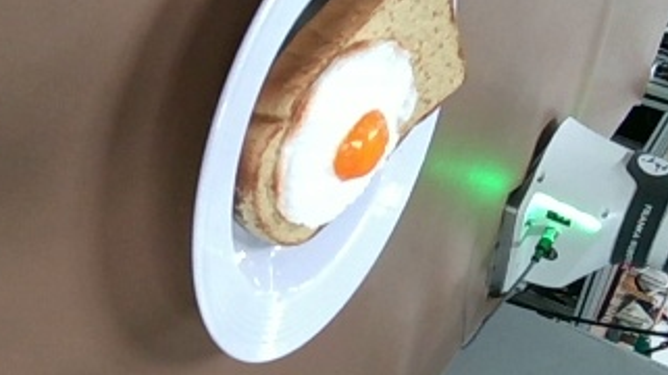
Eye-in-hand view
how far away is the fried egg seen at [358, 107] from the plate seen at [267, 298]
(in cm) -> 10.0
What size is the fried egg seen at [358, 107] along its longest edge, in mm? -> 90
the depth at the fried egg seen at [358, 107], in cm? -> 34.8
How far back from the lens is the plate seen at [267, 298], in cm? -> 38.3
